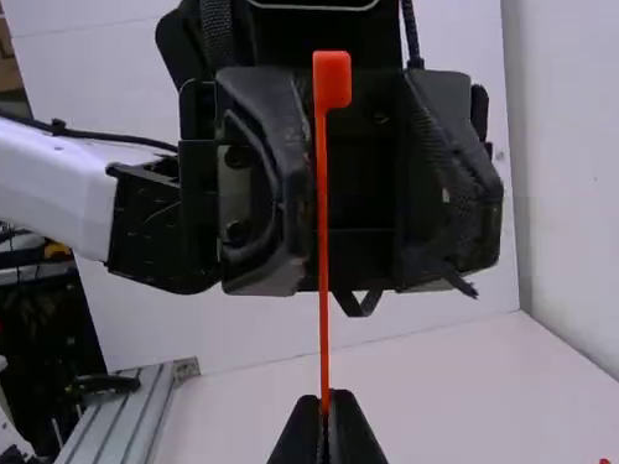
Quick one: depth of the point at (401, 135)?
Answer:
14.4 cm.
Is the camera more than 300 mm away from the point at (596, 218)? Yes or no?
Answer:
Yes.
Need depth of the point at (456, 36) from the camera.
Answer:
79.6 cm.
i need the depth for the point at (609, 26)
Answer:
61.3 cm.
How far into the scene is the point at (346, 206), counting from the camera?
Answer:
15.6 cm.
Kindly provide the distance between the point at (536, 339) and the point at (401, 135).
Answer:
78.4 cm.
